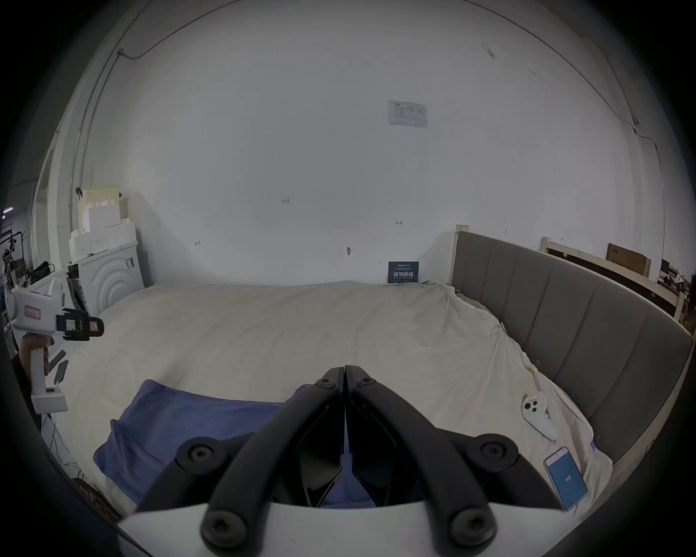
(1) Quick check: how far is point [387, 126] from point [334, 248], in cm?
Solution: 74.4
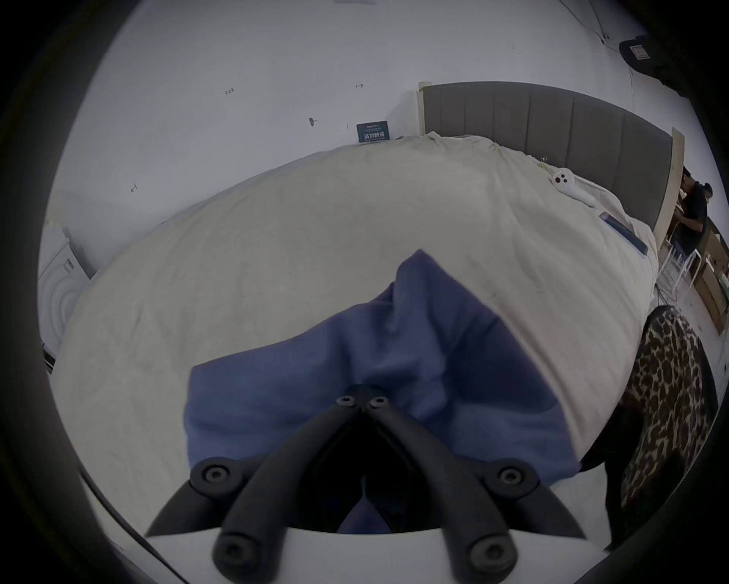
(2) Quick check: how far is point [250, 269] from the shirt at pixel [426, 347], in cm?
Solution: 23.2
